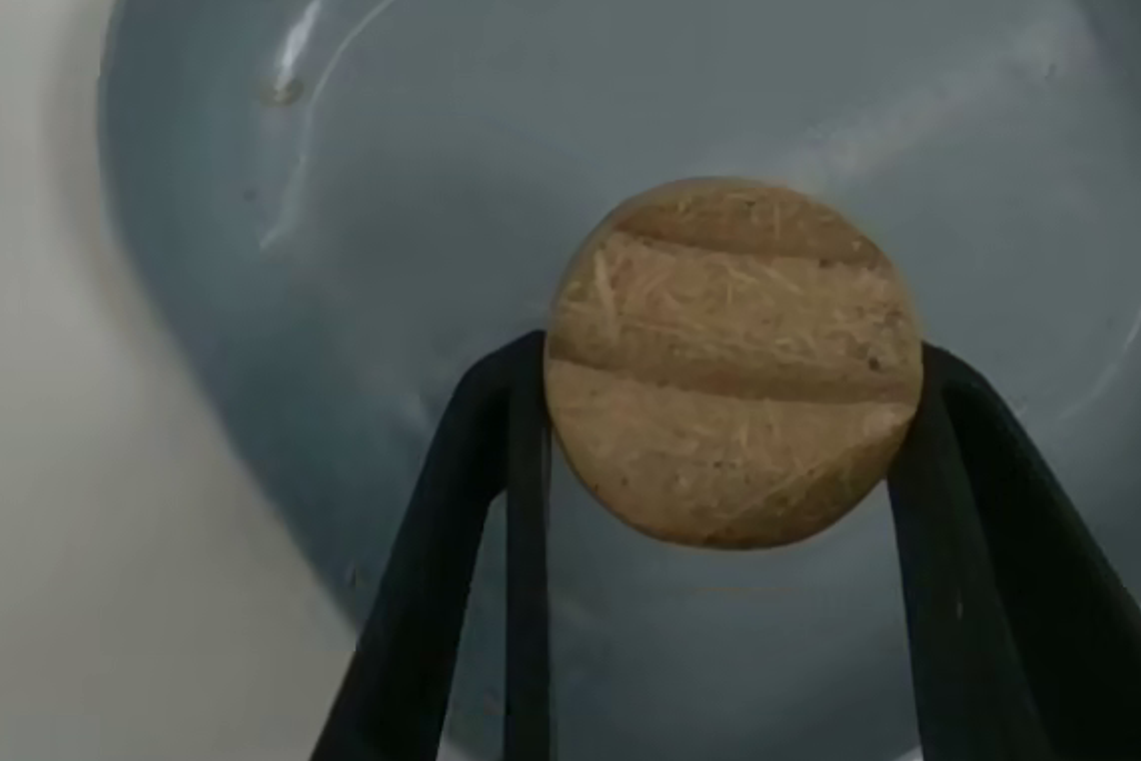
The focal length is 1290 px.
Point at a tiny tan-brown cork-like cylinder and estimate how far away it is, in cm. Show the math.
Pixel: (732, 374)
Endpoints: (548, 339), (920, 392)
Size in the image = sqrt((920 - 548)^2 + (392 - 339)^2) = 376 px
Actual size ≈ 3.4 cm
Depth = focal length * actual size / size in the image = 1290 * 3.4 / 376 = 11.7 cm
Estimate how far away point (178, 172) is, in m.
0.179
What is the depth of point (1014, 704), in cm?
8.2
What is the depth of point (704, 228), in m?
0.116
